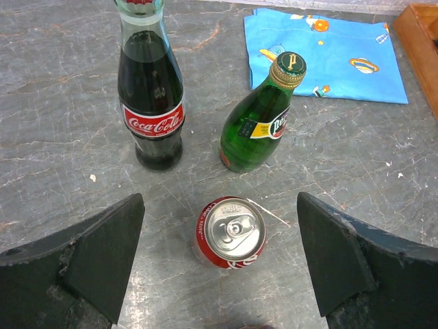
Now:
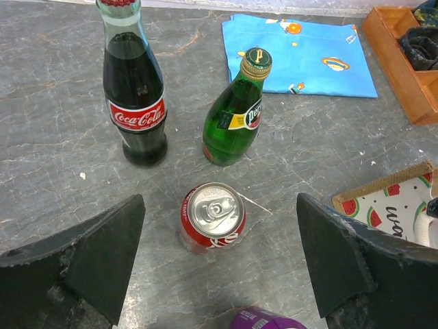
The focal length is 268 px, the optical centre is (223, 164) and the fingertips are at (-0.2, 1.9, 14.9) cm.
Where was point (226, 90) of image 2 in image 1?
[250, 95]
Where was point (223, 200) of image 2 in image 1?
[243, 218]
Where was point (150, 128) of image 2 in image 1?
[167, 134]
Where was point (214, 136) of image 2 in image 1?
[234, 143]
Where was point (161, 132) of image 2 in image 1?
[177, 137]
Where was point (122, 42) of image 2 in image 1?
[140, 42]
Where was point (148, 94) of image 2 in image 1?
[166, 97]
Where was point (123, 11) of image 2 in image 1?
[144, 9]
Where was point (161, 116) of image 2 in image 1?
[178, 122]
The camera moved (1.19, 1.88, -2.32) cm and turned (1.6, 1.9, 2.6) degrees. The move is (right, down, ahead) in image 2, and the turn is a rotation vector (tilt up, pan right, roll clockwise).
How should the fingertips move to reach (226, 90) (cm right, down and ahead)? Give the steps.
Match in image 1: (250, 95)
Lens distortion: small
Without the rotation = (250, 95) rotated by (-1.6, -1.9, -2.6) degrees = (238, 102)
Disparity in x = 238 - 226 = 12 px
Pixels from centre = 238 - 223 = 15 px
Depth = (focal length · move right - pixels from centre · move ahead) / disparity = (268 · 1.19 - 15 · (-2.32)) / 12 = (318.92 - (-34.8)) / 12 = 353.72 / 12 = 29.5 cm
Right of the camera = (x - centre x) · depth / focal length = (226 - 223) · 29.5 / 268 = 0.3 cm
Down from the camera = (y - centre y) · depth / focal length = (90 - 164) · 29.5 / 268 = -8.1 cm
Offset = (right, down, depth) - fingertips = (0.3, -8.1, 29.5) - (-0.2, 1.9, 14.9) = (0.5, -10.0, 14.6) cm
Would closing now pinch that exact spot? no
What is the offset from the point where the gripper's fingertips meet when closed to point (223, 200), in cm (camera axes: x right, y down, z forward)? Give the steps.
Match in image 1: (243, 218)
Lens distortion: small
Without the rotation = (243, 218) rotated by (-1.6, -1.9, -2.6) degrees = (237, 225)
Disparity in y = 225 - 200 = 25 px
Pixels from centre = 225 - 164 = 61 px
Depth = (focal length · move down - pixels from centre · move ahead) / disparity = (268 · 1.88 - 61 · (-2.32)) / 25 = (503.84 - (-141.52)) / 25 = 645.36 / 25 = 25.8 cm
Right of the camera = (x - centre x) · depth / focal length = (223 - 223) · 25.8 / 268 = 0.0 cm
Down from the camera = (y - centre y) · depth / focal length = (200 - 164) · 25.8 / 268 = 3.5 cm
Offset = (right, down, depth) - fingertips = (0.0, 3.5, 25.8) - (-0.2, 1.9, 14.9) = (0.2, 1.6, 10.9) cm
Would closing now pinch that exact spot? no
